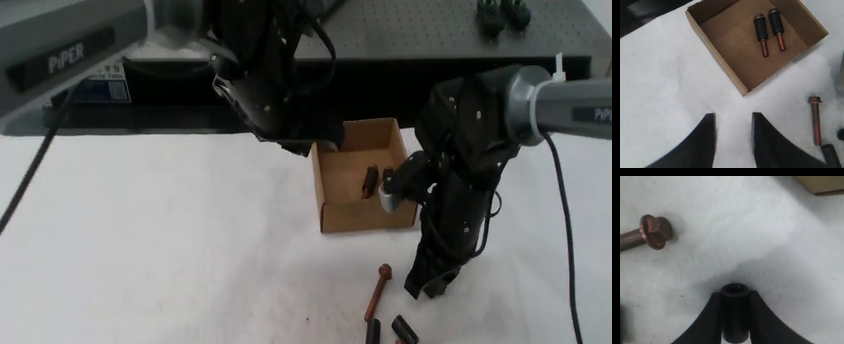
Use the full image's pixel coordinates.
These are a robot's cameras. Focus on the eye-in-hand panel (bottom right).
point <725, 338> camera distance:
0.109 m.
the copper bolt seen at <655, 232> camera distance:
0.094 m.
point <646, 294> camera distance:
0.112 m.
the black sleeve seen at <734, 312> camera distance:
0.100 m.
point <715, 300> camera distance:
0.101 m.
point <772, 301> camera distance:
0.117 m.
